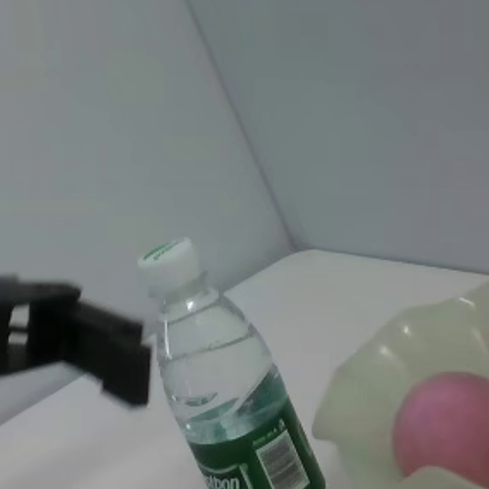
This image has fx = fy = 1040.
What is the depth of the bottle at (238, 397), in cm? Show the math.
True size ≈ 5.7 cm
Edges: (180, 424), (280, 379)
Size in the image = √((280 - 180)² + (424 - 379)²) = 110 px
Distance = focal length · true size / size in the image = 1040 · 5.7 / 110 = 53.9 cm
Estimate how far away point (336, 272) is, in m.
0.932
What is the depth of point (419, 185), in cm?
81.7
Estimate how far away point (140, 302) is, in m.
0.994
